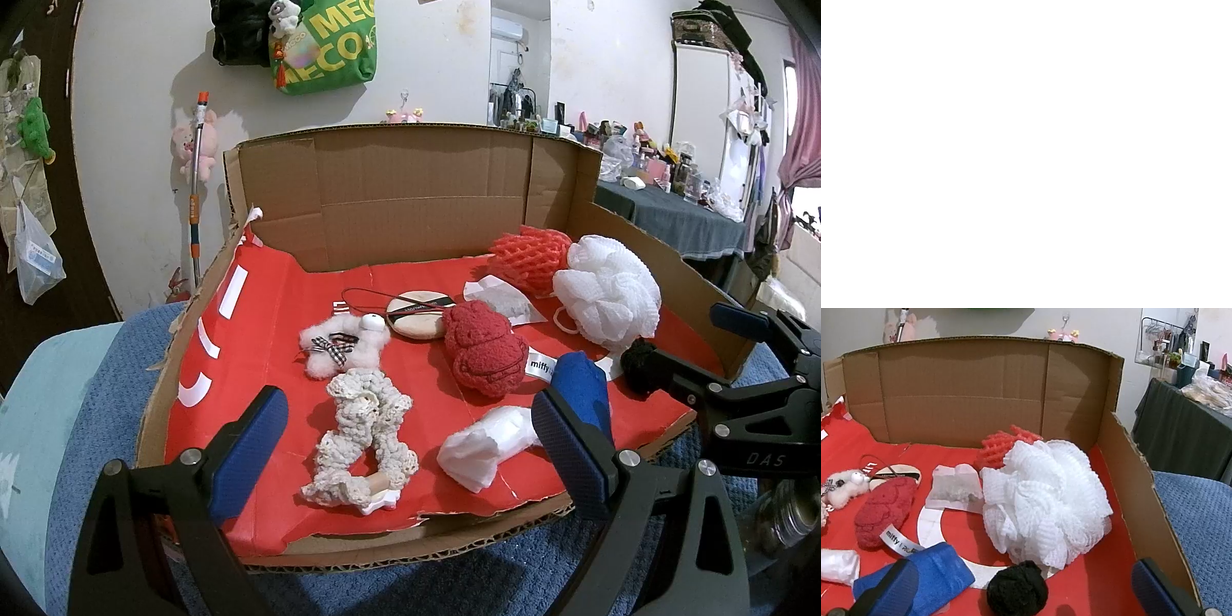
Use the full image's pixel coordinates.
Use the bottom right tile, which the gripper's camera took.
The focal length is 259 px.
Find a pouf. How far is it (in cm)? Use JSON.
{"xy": [1043, 498], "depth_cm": 15.5}
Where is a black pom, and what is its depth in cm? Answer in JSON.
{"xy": [1017, 591], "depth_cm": 13.1}
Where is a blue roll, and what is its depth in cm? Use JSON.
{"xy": [939, 575], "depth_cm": 14.9}
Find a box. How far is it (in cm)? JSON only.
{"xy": [1145, 486], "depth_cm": 15.2}
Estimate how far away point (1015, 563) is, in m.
0.177
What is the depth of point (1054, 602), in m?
0.155
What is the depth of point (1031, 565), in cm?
14.9
